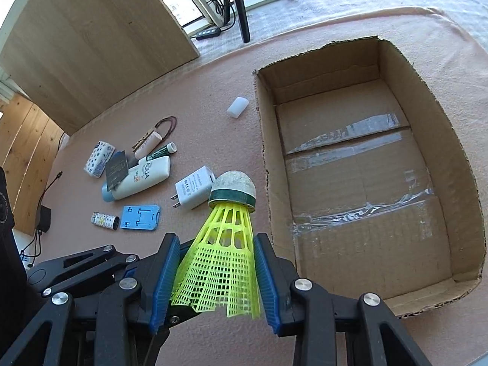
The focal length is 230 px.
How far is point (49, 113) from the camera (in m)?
0.615
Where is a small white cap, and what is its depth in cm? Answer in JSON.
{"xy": [240, 103], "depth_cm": 31.2}
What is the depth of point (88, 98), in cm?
56.3
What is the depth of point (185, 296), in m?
0.092
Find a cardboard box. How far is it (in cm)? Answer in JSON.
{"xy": [374, 204], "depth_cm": 18.1}
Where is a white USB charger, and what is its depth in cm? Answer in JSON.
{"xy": [193, 189], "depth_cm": 27.6}
